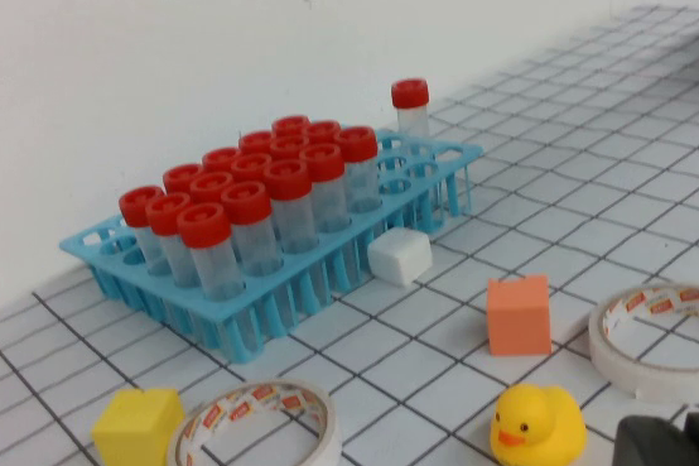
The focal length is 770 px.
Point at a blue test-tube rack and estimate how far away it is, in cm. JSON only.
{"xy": [418, 167], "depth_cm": 62.2}
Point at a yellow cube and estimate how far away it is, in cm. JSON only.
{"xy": [131, 432], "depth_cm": 40.9}
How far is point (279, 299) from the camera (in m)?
0.519
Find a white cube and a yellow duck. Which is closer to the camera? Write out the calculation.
White cube: at (400, 255), depth ≈ 55.0 cm
Yellow duck: at (538, 432), depth ≈ 37.9 cm
Compare the depths: 37.9 < 55.0
Closer: yellow duck
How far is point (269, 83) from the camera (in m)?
0.759
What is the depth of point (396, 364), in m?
0.492
